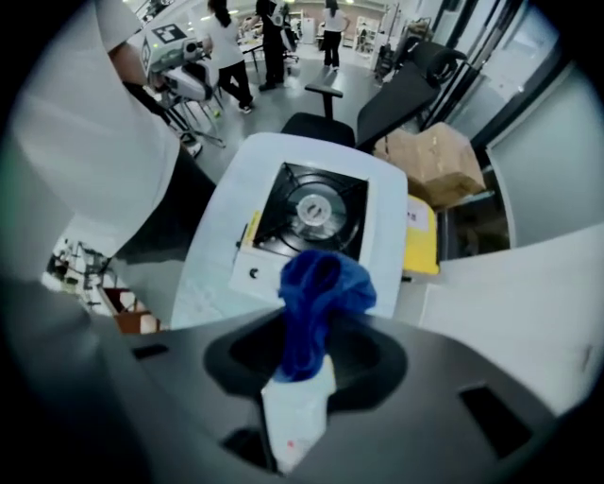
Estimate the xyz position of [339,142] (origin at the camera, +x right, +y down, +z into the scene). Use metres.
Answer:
(0.209, -0.592, 0.774)

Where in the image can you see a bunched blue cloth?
(316, 294)

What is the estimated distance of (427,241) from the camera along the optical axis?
54.8 cm

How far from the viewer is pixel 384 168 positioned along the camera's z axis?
0.414 m

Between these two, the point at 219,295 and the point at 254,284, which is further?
the point at 219,295

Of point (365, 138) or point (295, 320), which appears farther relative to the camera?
point (365, 138)

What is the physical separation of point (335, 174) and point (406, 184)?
28.6 centimetres

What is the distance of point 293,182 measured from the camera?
30.4 cm

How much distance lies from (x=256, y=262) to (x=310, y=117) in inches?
41.87

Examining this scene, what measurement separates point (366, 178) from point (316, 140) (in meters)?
0.259

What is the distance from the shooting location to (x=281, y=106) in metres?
1.586

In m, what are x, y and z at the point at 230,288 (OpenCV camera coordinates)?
(-0.194, 0.133, 0.331)

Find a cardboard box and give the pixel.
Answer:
(435, 160)

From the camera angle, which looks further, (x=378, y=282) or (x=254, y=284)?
(x=378, y=282)

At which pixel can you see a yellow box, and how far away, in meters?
(422, 236), 0.549 meters

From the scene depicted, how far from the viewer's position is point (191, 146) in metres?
1.347

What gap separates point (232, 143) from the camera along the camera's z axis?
1.414 meters

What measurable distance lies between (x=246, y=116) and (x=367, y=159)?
207.8cm

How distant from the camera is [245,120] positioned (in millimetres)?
1519

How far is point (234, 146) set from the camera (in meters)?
1.397
